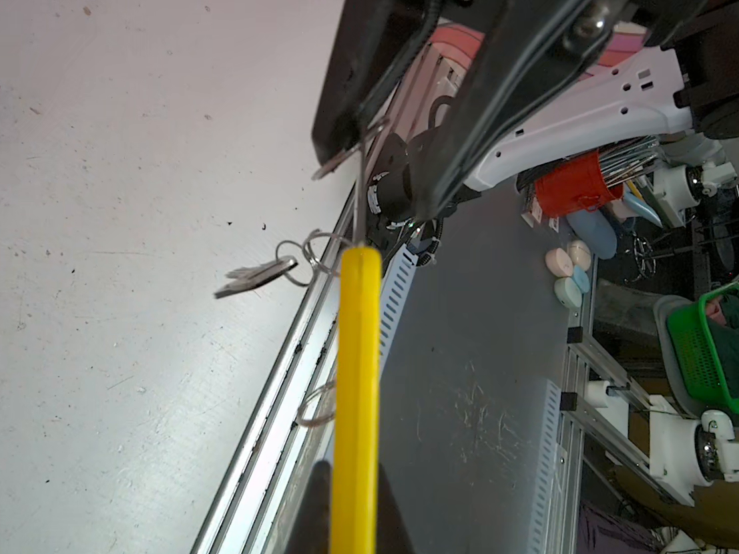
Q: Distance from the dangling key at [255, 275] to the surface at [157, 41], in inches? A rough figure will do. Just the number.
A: 10
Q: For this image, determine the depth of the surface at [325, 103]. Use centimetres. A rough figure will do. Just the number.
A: 9
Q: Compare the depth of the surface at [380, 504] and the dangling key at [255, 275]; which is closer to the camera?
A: surface at [380, 504]
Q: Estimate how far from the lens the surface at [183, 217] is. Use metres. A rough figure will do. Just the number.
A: 0.42
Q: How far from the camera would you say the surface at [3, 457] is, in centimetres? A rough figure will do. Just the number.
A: 31
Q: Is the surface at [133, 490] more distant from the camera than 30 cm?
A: yes
